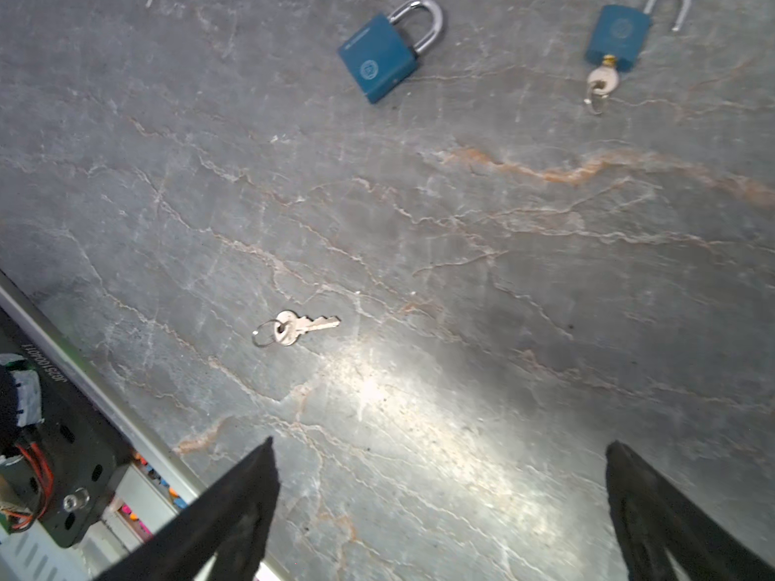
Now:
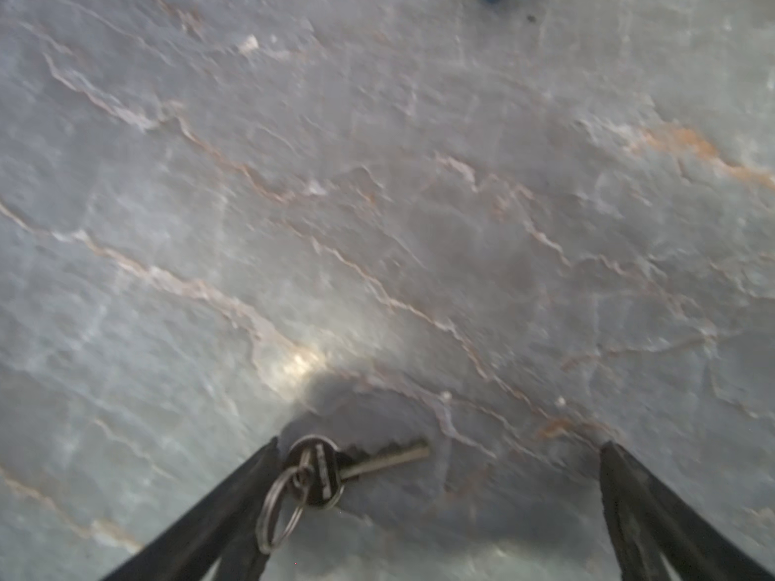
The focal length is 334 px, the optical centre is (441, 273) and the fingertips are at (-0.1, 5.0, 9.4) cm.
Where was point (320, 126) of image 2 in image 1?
[302, 170]
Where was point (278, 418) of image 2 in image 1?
[283, 306]
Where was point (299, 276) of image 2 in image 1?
[293, 239]
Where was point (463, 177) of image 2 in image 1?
[364, 186]
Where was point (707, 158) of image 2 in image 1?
[484, 162]
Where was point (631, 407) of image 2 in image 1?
[449, 294]
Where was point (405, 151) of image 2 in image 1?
[338, 177]
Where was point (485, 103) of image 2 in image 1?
[374, 150]
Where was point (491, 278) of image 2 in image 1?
[378, 233]
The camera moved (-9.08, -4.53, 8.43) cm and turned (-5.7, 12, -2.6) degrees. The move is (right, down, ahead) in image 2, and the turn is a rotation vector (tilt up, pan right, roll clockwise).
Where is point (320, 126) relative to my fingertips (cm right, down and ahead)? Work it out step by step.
Match in image 1: (302, 170)
Lens distortion: small
With the camera's turn undone = (302, 170) rotated by (5.7, -12, 2.6) degrees = (209, 108)
Disparity in x = 209 - 320 = -111 px
Pixels from centre = 209 - 441 = -232 px
Depth = (focal length * move right - pixels from centre * move ahead) / disparity = (334 * (-9.08) - (-232) * 8.43) / (-111) = (-3032.72 - (-1955.76)) / (-111) = -1076.96 / (-111) = 9.7 cm
Right of the camera: about -3.5 cm
Down from the camera: about -4.0 cm
Offset = (right, down, depth) - fingertips = (-3.5, -4.0, 9.7) - (-0.1, 5.0, 9.4) = (-3.4, -9.0, 0.3) cm
Between the fingers? no
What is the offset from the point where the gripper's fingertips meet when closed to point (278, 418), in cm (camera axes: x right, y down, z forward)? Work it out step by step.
Match in image 1: (283, 306)
Lens distortion: small
With the camera's turn undone = (283, 306) rotated by (5.7, -12, 2.6) degrees = (187, 265)
Disparity in y = 265 - 418 = -153 px
Pixels from centre = 265 - 273 = -8 px
Depth = (focal length * move down - pixels from centre * move ahead) / disparity = (334 * (-4.53) - (-8) * 8.43) / (-153) = (-1513.02 - (-67.44)) / (-153) = -1445.58 / (-153) = 9.4 cm
Right of the camera: about -4.6 cm
Down from the camera: about 3.8 cm
Offset = (right, down, depth) - fingertips = (-4.6, 3.8, 9.4) - (-0.1, 5.0, 9.4) = (-4.5, -1.2, 0.0) cm
Between the fingers? maybe
